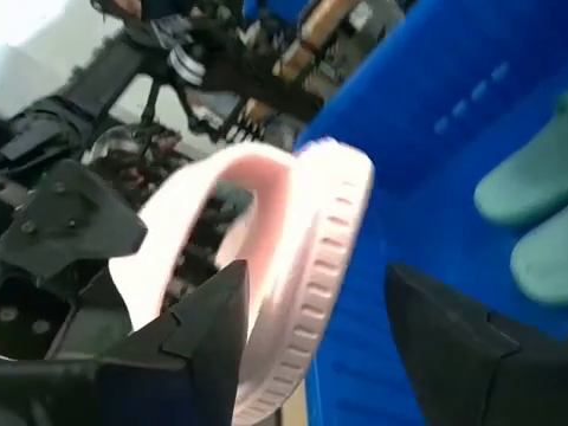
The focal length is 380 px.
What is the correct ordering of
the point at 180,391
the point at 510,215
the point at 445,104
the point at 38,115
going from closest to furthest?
the point at 180,391
the point at 38,115
the point at 510,215
the point at 445,104

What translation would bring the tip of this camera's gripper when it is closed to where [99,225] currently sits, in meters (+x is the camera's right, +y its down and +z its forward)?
(-0.092, -0.012, 0.057)

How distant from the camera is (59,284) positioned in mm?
195

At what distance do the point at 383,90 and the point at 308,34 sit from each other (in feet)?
3.836

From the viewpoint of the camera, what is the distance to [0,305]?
0.194m

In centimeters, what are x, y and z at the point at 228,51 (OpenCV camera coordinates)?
(-6.9, -20.2, 48.1)

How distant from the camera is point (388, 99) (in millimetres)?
509

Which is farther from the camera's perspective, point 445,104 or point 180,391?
point 445,104

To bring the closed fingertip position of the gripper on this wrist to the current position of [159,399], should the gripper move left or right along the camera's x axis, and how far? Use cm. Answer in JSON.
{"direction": "left", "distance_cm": 2.9}

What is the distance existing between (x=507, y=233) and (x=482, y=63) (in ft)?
0.718

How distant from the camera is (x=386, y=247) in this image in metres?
0.534

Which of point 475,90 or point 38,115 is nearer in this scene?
point 38,115

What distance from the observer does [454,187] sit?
0.530 m

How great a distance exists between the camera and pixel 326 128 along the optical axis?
53.1 cm

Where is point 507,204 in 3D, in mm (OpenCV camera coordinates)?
(247, -10, 418)

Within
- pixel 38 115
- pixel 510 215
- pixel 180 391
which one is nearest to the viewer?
pixel 180 391

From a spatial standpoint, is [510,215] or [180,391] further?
[510,215]

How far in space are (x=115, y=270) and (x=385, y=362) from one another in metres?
0.305

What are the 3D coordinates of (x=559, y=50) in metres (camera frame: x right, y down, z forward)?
(0.345, -0.204, 0.469)

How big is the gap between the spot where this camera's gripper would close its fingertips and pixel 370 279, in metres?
0.372

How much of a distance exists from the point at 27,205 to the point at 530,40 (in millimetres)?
550

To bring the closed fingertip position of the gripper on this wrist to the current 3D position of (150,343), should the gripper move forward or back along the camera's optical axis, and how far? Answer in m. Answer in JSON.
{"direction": "back", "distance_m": 0.045}

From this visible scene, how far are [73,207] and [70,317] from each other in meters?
0.060

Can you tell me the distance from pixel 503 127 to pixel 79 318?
539 mm

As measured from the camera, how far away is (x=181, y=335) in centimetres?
6.7

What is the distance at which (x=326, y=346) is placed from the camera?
0.352 meters

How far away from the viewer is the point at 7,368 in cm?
3.6
